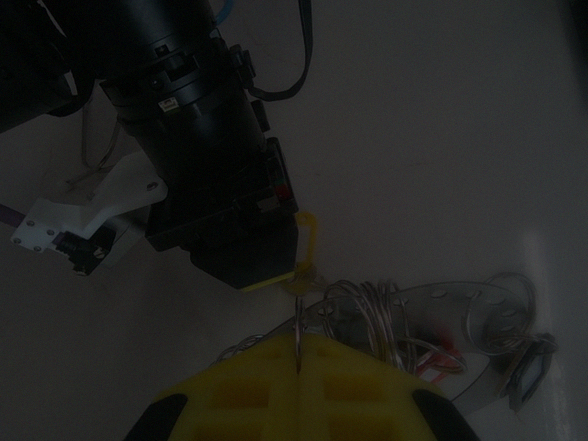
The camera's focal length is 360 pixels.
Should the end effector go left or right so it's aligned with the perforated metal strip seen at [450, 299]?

Right

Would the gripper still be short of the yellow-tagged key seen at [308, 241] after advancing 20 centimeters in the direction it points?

No

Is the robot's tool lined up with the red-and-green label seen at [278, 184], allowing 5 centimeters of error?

Yes

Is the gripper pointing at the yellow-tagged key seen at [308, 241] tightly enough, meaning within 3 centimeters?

No

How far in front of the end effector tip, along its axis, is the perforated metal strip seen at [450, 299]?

~2.5 centimeters

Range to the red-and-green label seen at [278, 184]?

~15.6 centimeters

